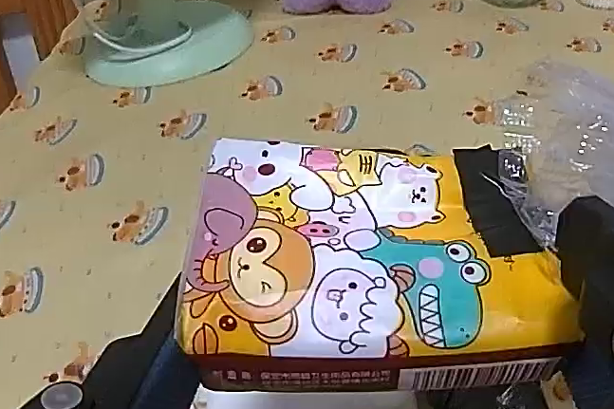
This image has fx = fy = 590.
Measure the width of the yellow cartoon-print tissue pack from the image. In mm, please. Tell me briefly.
The real-world width of the yellow cartoon-print tissue pack is close to 70 millimeters.
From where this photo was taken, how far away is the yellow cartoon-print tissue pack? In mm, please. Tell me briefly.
The range from the camera to the yellow cartoon-print tissue pack is 104 millimeters.
